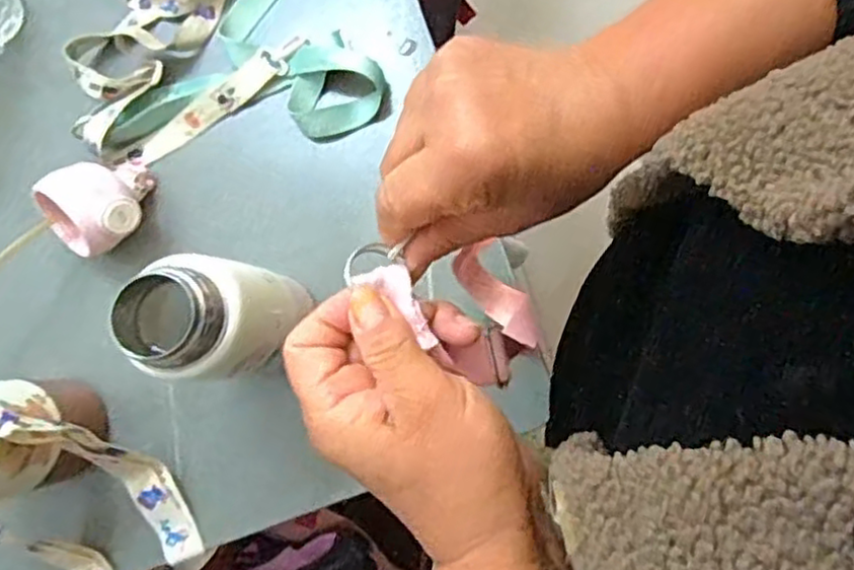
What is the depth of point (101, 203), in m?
0.528
